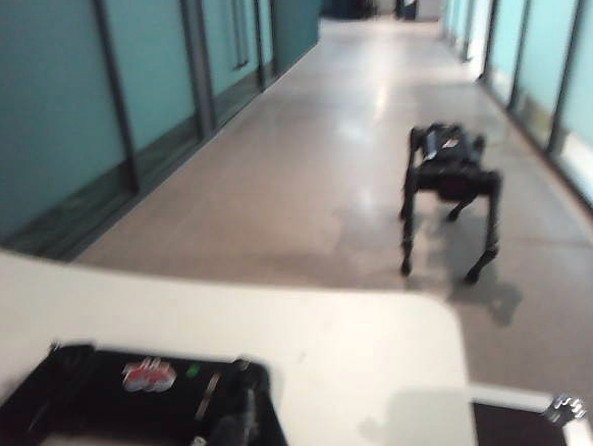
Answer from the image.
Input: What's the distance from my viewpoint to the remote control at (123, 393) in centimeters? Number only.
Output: 40
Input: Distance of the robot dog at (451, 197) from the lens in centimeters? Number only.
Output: 168
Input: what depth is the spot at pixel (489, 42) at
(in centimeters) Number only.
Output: 467
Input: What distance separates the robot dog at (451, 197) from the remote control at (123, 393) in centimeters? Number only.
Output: 149
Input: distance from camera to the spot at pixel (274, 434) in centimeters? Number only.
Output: 9
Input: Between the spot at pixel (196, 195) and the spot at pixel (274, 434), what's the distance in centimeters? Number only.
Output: 264
